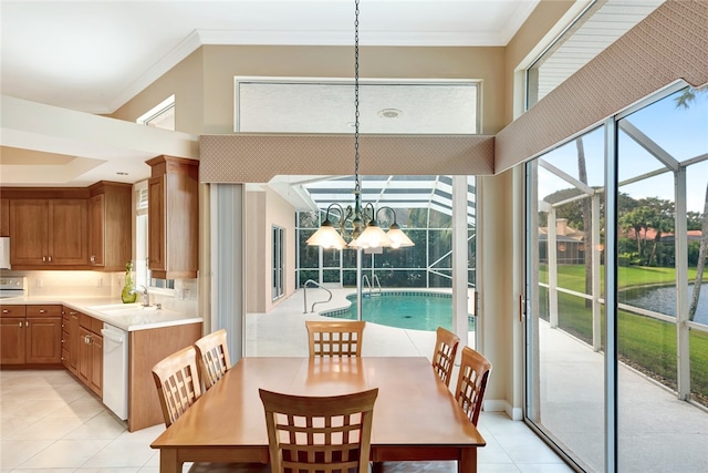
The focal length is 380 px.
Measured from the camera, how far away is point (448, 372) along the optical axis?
2383mm

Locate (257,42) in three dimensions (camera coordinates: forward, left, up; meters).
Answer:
(3.51, 0.90, 1.80)

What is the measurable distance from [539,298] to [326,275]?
2015mm

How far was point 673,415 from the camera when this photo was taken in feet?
7.07

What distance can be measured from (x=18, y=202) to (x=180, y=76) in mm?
2929

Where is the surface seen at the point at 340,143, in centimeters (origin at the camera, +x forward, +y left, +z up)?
(345, 13, 85)

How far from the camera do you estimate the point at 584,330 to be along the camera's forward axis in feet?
8.61

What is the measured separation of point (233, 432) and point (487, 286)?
2.64 meters

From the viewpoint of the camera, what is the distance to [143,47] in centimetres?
367

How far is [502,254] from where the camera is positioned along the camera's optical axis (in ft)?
11.6

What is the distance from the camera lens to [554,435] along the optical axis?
295 centimetres

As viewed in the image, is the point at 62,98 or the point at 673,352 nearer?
the point at 673,352

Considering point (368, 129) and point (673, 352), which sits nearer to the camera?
point (673, 352)

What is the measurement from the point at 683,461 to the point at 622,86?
2.21 metres

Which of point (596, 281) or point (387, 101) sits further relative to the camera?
point (387, 101)

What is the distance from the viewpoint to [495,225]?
11.6 feet

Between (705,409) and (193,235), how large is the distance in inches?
149

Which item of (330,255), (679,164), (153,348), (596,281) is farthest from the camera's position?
(330,255)

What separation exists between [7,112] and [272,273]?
233 cm

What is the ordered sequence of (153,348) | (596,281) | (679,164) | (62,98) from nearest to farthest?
(679,164), (596,281), (153,348), (62,98)

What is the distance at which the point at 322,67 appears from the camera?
3.54 meters

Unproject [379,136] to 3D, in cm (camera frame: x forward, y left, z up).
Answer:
(347, -24, 92)

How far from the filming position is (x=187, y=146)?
341cm
